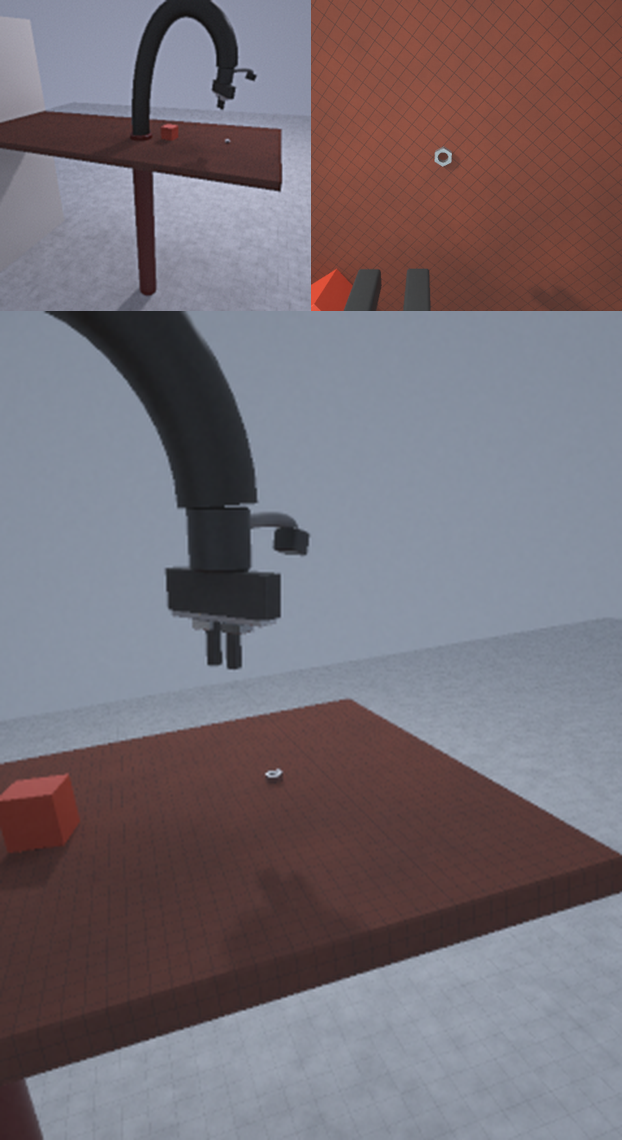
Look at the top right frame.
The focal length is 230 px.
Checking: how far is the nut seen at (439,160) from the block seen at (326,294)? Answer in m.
Approx. 0.195 m
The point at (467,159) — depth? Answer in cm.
Approx. 23.6 cm
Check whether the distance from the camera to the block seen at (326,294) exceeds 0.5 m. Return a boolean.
False
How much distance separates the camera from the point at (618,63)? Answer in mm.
Approx. 221 mm
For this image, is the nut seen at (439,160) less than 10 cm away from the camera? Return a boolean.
False
